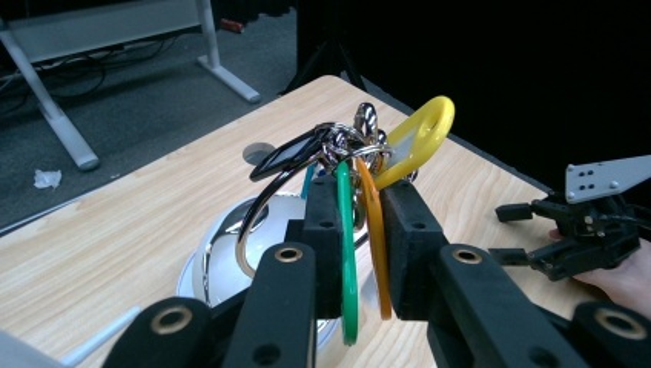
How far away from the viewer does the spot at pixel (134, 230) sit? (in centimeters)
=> 38.2 cm.
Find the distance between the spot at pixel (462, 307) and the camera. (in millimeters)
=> 60 mm.
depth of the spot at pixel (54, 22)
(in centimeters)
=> 124.0 cm.
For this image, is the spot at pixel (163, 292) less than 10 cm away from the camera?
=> No.
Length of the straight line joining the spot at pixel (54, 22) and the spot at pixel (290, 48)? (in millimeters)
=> 1162 mm.
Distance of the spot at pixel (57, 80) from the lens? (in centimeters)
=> 160.1 cm.
